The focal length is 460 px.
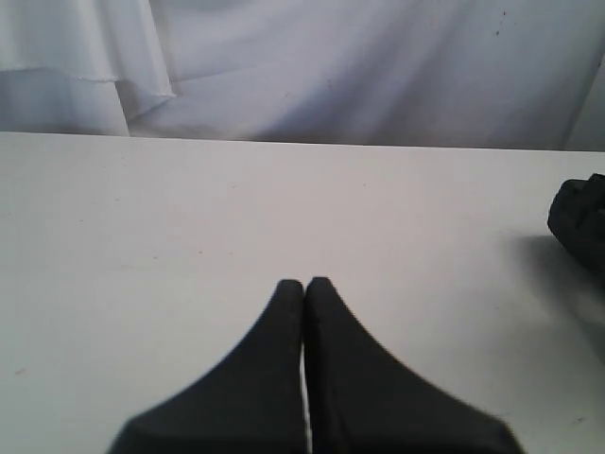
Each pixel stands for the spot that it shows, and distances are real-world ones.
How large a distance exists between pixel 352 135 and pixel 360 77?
107 mm

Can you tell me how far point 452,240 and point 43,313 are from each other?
383 millimetres

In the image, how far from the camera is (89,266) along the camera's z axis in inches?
17.30

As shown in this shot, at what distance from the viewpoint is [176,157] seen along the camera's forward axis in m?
0.65

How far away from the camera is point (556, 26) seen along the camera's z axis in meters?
0.78

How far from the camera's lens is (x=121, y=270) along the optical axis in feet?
1.42

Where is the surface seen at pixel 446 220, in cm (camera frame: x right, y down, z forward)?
(16.1, 1.6, 51.5)

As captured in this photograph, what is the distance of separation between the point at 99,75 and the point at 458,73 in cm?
60.6

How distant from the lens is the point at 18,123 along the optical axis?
2.708 feet

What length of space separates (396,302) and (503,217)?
201 mm

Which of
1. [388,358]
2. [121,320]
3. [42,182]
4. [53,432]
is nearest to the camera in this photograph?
[388,358]

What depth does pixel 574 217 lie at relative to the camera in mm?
412

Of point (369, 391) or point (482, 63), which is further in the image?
point (482, 63)

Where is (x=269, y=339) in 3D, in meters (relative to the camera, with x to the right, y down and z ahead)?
(-0.006, 0.024, 0.085)

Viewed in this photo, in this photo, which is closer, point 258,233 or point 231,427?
point 231,427

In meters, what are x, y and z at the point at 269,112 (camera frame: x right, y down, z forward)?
(-0.055, -0.167, 0.828)

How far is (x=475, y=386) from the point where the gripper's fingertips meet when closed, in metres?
0.26

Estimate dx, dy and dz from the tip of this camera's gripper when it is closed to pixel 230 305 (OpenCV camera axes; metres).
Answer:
(-0.062, 0.052, 0.276)

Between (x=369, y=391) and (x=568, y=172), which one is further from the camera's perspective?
(x=568, y=172)

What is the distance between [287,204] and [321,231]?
0.07m

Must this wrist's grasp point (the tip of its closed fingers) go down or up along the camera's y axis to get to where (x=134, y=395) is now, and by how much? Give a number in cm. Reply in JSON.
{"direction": "down", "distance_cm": 9.7}

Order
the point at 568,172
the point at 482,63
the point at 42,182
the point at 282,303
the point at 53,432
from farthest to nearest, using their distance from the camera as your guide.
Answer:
the point at 482,63, the point at 568,172, the point at 42,182, the point at 53,432, the point at 282,303

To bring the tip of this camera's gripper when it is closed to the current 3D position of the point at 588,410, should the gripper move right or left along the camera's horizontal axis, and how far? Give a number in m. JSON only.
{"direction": "right", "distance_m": 0.191}

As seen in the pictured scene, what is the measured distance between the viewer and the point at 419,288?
0.42m

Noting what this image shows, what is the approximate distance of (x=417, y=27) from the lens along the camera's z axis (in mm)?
771

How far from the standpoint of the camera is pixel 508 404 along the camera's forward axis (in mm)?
318

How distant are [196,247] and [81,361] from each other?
0.15 metres
